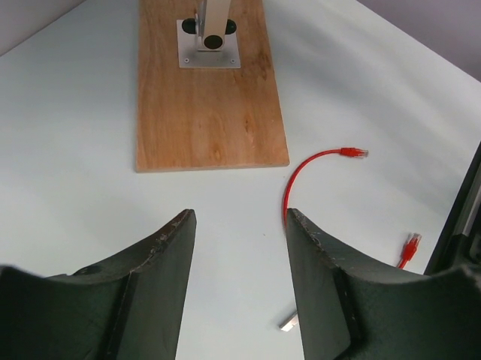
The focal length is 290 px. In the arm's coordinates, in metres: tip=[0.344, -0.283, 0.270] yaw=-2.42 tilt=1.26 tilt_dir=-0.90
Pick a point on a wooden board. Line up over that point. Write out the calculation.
Wooden board: pixel (206, 106)
Where the gripper would land: (215, 267)
Gap right in the image: about -0.021 m
Gap up in the image: about 0.240 m
Image right, in the arm's axes = (cos(yaw), sin(yaw)) = (cos(-2.42), sin(-2.42)) = (-0.751, -0.661)
Image up, in the arm's axes = (-sin(yaw), cos(yaw)) = (0.661, -0.751)
Move = gap right * image right + gap up * image up = -0.021 * (-0.751, -0.661) + 0.240 * (0.661, -0.751) = (0.174, -0.166) m
New position = tip + move = (0.344, -0.283) + (0.174, -0.166) = (0.518, -0.449) m
Length of the move = sqrt(0.174^2 + (-0.166)^2) = 0.240 m
Lined up to begin with (within 0.02 m)? 0.240 >= 0.02, so no
